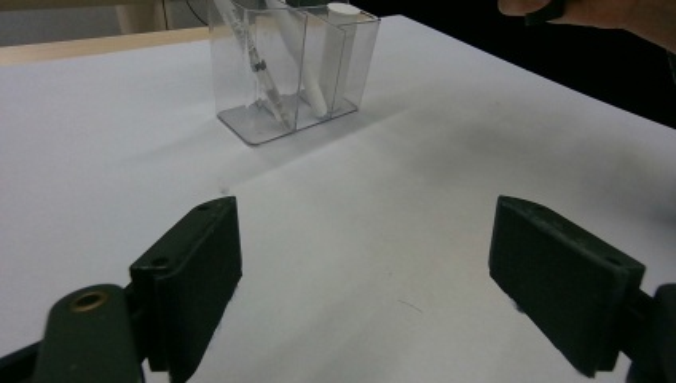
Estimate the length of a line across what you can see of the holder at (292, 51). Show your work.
Real span ≈ 13.1 cm
Edge pixels: (214, 72), (367, 72)
Span in pixels = 367 - 214 = 153 px
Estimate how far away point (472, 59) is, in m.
0.512
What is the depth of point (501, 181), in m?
0.293
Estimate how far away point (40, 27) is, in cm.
167.4
